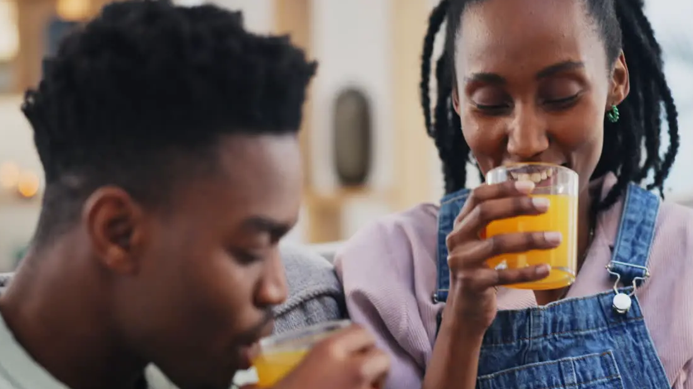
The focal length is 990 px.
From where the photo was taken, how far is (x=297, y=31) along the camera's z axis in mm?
4083

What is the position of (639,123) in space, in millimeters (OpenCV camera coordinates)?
(538, -130, 1834)

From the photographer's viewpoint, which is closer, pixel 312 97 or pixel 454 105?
pixel 454 105

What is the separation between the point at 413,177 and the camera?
390 centimetres

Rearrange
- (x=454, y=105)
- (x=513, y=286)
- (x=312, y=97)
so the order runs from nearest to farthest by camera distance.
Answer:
(x=513, y=286) → (x=454, y=105) → (x=312, y=97)

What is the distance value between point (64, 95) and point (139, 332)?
26 cm

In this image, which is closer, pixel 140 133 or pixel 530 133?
pixel 140 133

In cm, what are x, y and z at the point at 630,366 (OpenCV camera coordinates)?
(45, 27, 158)

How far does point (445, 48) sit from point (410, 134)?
2042mm

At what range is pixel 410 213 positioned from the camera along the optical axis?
5.76 ft

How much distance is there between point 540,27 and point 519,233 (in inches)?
13.7

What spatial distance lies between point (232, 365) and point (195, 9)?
0.39 m

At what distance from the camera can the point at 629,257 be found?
1.66 m

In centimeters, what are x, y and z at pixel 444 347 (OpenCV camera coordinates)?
(15, 23, 148)

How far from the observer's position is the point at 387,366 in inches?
41.8

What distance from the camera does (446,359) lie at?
1469 mm

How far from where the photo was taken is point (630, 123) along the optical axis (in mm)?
1816

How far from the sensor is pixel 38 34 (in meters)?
4.62

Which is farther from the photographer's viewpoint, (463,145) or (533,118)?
(463,145)

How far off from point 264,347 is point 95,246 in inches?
8.2

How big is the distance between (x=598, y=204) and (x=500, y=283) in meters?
0.46

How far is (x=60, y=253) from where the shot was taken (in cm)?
105

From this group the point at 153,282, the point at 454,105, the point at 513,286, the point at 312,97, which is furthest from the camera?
the point at 312,97
